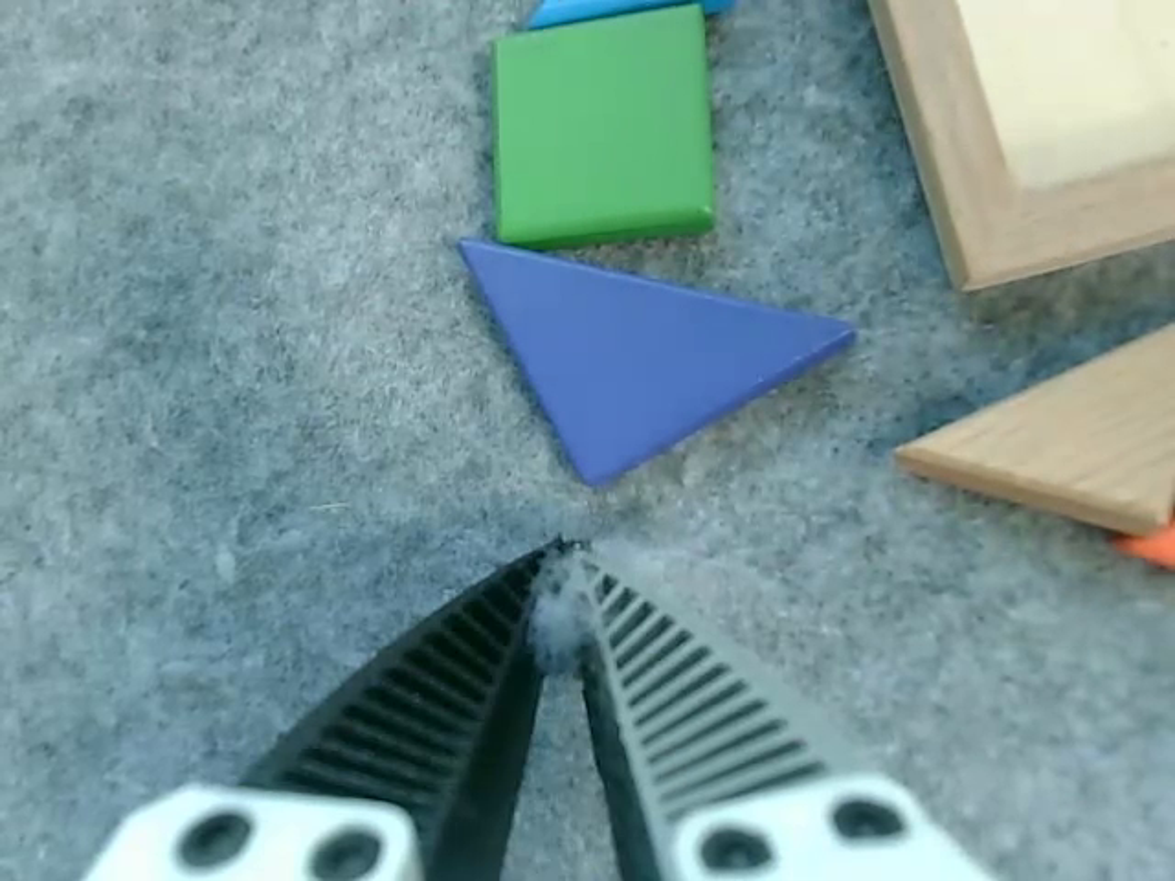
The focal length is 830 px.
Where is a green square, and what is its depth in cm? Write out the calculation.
Position in the image: (601, 101)
Opposite edges: (496, 132), (708, 120)
Size in pixels = √((708 - 496)² + (132 - 120)²) = 212 px
True size ≈ 3.4 cm
Depth = focal length × true size / size in pixels = 830 × 3.4 / 212 = 13.3 cm
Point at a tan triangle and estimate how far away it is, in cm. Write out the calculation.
Position in the image: (1078, 448)
Opposite edges: (1034, 388), (1096, 523)
Size in pixels = √((1096 - 1034)² + (523 - 388)²) = 149 px
True size ≈ 2.0 cm
Depth = focal length × true size / size in pixels = 830 × 2.0 / 149 = 11.1 cm
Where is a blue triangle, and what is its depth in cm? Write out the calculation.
Position in the image: (634, 362)
Opposite edges: (616, 476), (660, 281)
Size in pixels = √((660 - 616)² + (476 - 281)²) = 200 px
True size ≈ 3.1 cm
Depth = focal length × true size / size in pixels = 830 × 3.1 / 200 = 12.9 cm
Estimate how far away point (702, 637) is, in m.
0.100
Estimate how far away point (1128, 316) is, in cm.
12.2
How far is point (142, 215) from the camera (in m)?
0.156
